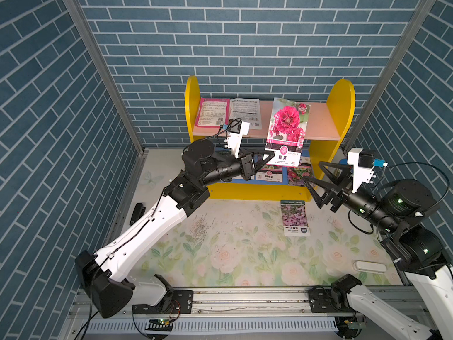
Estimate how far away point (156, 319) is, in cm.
73.0
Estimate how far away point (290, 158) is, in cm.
59.5
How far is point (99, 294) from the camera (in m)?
0.368
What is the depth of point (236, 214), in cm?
97.9
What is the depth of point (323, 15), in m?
0.771
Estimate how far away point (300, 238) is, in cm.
90.7
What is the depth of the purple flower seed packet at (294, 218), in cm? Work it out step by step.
Actual size ~ 11.0 cm
Opposite edges: (282, 219), (306, 217)
Size in the image = sqrt((306 - 282)**2 + (219 - 217)**2) = 24 px
Focal length ~ 220 px
Distance = focal length * actual size / size in the image = 220 * 11.0 / 24 = 100.8 cm
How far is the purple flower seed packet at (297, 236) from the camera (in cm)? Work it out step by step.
Actual size ~ 10.9 cm
Opposite edges: (284, 236), (310, 236)
Size in the image = 310 - 284 = 26 px
Distance = focal length * actual size / size in the image = 220 * 10.9 / 26 = 92.2 cm
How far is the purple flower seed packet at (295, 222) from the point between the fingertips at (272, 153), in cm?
48.8
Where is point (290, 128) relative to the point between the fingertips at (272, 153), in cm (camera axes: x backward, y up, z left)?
-0.2, 6.6, -4.7
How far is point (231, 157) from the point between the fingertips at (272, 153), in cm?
11.5
